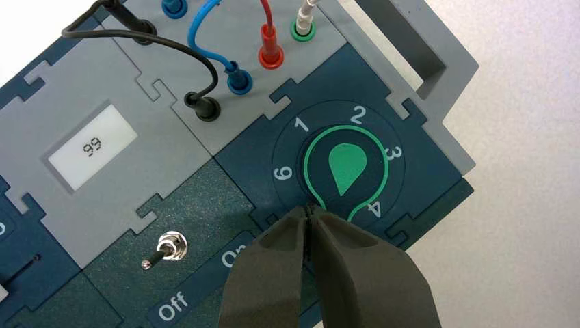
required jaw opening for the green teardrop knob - 4 centimetres.
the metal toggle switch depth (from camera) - 15 centimetres.
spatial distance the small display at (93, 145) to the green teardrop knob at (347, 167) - 13 centimetres.
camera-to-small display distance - 15 centimetres.
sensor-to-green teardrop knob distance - 14 centimetres.
